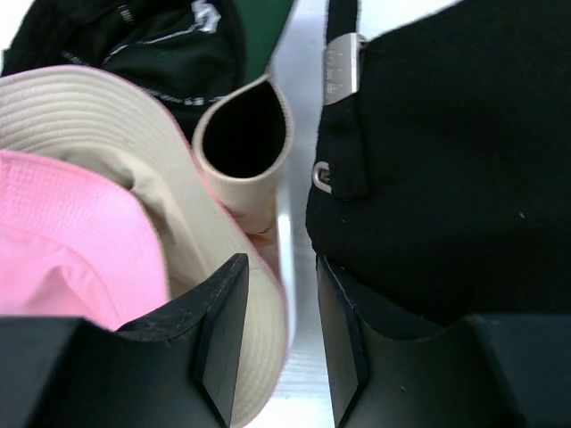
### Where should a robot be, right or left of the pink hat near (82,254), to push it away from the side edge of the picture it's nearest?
Left.

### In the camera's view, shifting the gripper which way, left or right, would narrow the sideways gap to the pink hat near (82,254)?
Left.

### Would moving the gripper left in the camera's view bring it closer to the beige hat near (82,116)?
Yes.

